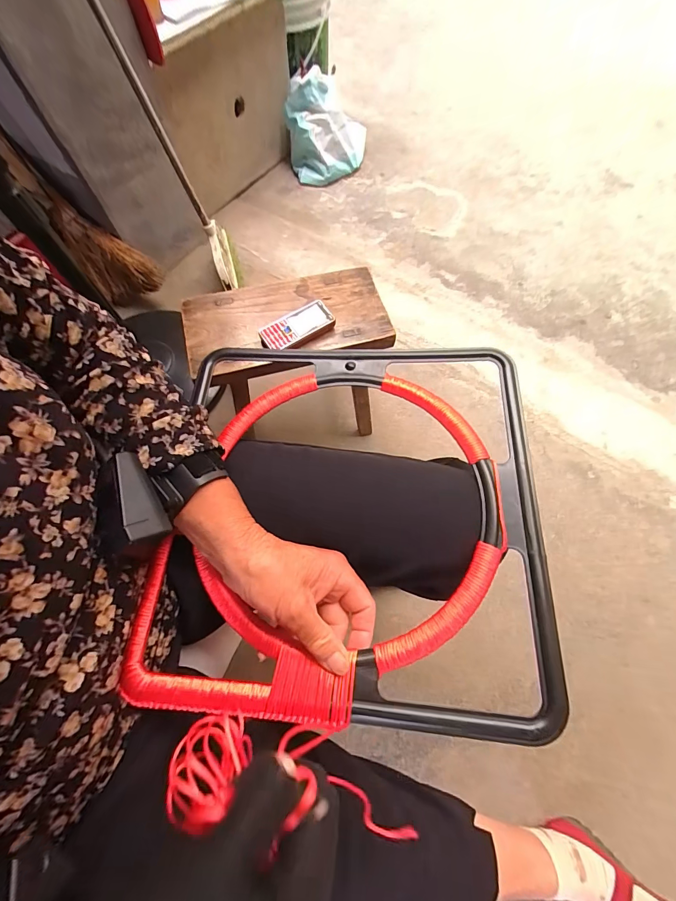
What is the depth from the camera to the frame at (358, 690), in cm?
31.5
